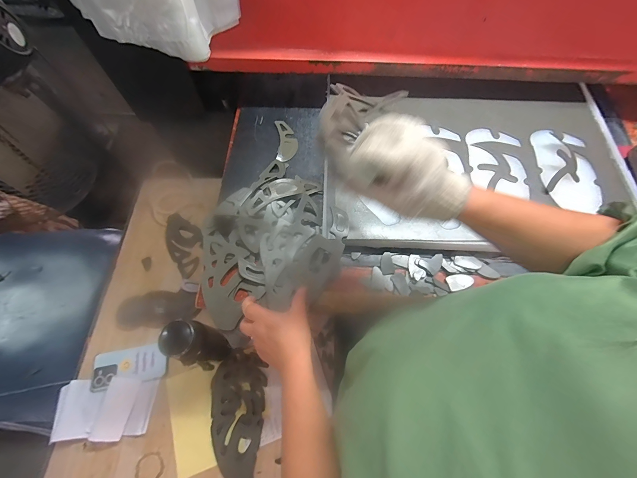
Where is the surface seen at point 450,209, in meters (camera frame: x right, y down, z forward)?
(0.138, -0.031, 0.293)

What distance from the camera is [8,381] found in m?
0.84

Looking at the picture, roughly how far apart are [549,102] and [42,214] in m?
1.99

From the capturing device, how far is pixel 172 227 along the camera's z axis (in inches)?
32.32

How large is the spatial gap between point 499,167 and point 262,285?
1.653 ft

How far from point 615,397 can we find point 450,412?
9.1 cm

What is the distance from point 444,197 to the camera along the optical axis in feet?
0.94

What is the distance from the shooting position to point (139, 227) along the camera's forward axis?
83.2 centimetres

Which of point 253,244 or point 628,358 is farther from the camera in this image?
point 253,244

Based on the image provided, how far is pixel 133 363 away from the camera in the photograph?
0.67m

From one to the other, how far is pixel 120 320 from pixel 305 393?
1.976 ft

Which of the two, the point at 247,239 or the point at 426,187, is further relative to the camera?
the point at 247,239

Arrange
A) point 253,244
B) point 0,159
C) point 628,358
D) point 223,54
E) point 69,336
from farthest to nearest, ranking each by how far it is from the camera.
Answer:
point 0,159 → point 69,336 → point 223,54 → point 253,244 → point 628,358

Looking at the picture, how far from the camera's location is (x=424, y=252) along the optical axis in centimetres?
51.0

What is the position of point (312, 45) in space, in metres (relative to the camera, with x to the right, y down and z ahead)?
(-0.013, -0.385, 0.555)

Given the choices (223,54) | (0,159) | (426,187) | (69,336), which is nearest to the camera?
(426,187)

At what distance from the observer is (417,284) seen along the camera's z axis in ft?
1.57

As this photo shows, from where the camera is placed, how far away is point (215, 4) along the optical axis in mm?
415

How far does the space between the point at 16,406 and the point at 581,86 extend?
1703 millimetres

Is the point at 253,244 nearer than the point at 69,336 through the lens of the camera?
Yes

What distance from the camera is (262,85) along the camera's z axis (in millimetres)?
665

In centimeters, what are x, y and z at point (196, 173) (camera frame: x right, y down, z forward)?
(-37.1, -19.9, 84.9)

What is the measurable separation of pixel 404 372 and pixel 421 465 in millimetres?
68
